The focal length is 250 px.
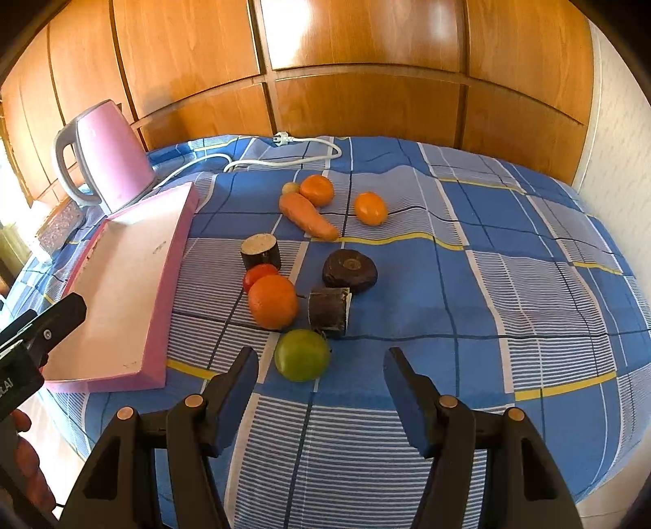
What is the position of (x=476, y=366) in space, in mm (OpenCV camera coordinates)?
(105, 55, 137)

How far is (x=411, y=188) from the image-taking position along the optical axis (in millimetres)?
289

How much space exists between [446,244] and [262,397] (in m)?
0.213

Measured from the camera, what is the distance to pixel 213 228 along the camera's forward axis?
11.08 inches

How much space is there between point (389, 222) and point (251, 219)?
16.0cm

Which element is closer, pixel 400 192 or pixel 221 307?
pixel 221 307

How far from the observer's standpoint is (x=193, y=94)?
38.5 centimetres

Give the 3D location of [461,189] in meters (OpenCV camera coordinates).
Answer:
(0.203, -0.135, 0.297)

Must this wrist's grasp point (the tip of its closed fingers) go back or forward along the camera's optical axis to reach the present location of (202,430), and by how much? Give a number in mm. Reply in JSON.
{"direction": "back", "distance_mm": 71}

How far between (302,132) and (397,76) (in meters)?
0.232

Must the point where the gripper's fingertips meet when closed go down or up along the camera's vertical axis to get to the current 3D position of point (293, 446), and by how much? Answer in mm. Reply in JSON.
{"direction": "down", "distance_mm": 58}

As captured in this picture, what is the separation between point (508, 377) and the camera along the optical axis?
12.6 cm

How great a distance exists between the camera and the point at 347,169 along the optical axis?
1.125 feet

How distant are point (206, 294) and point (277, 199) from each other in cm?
16.0

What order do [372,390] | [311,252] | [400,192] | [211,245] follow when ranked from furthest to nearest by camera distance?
[400,192]
[211,245]
[311,252]
[372,390]

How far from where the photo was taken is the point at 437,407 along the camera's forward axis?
0.224ft

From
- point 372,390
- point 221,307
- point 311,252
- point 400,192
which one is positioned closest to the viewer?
point 372,390

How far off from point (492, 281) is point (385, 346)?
0.125 m

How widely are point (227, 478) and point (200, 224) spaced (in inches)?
11.12

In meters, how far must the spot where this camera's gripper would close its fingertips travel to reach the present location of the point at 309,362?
0.016

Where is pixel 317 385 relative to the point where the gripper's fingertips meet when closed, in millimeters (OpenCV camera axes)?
(-3, 27, 20)

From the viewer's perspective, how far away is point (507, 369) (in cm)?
13.1

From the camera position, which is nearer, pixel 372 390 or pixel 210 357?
pixel 372 390

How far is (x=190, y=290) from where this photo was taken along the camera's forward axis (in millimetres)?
215

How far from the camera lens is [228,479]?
0.361ft

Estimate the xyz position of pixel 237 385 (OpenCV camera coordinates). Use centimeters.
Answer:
(-2.9, 3.7, 8.1)
